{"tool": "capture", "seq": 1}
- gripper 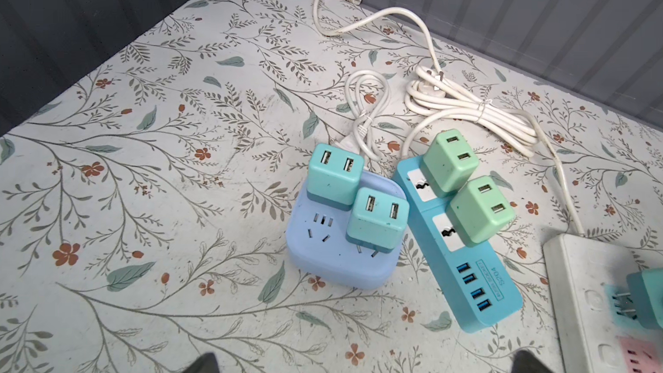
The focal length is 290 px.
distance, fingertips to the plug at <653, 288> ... 26.5 cm
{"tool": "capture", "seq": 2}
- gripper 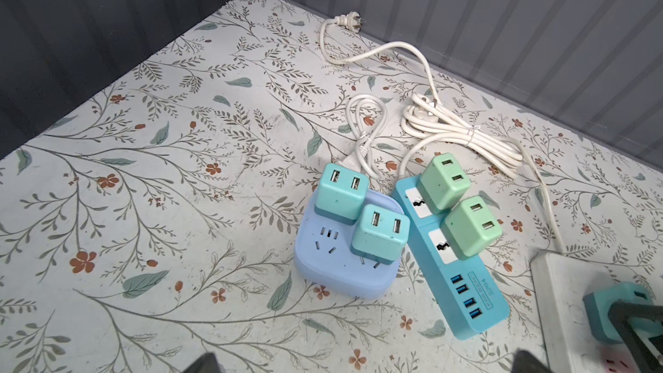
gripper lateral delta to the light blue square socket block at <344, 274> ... Left: 1.5 cm
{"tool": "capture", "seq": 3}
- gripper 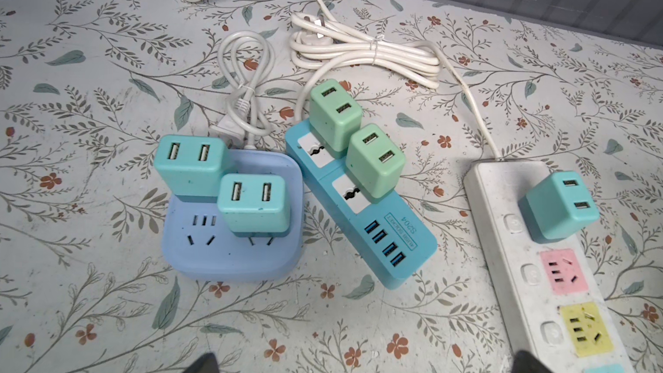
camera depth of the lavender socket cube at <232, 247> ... 21.3 cm
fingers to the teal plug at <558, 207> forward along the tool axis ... 13.6 cm
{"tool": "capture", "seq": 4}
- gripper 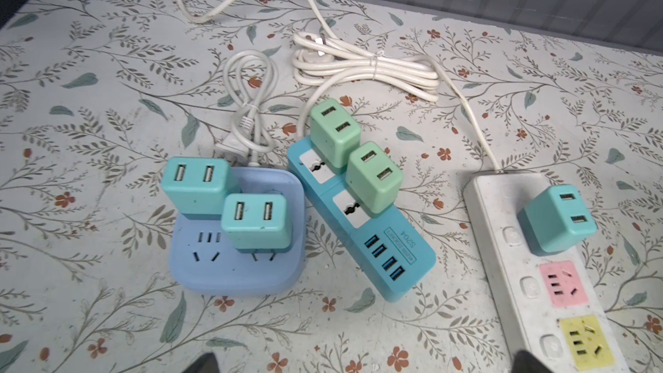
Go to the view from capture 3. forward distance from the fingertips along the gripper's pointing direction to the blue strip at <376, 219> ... 14.6 cm
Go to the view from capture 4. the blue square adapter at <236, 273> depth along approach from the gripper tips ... 11.1 cm
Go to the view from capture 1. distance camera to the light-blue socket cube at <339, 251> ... 23.8 cm
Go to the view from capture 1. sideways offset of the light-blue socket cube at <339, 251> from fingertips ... Left: 1.8 cm
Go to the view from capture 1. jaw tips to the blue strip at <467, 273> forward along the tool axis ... 13.5 cm
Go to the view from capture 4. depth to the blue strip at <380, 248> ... 24.3 cm
